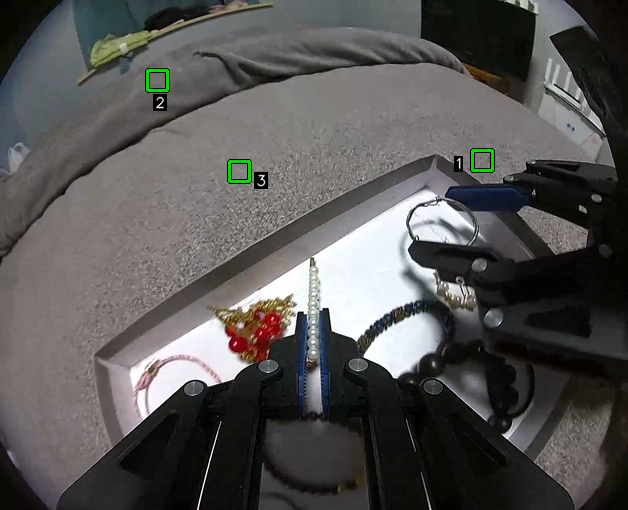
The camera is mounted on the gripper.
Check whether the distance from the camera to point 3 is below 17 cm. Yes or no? No.
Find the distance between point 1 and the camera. 21.2 cm.
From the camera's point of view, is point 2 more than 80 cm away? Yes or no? No.
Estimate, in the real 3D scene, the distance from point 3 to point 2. 40.9 cm.
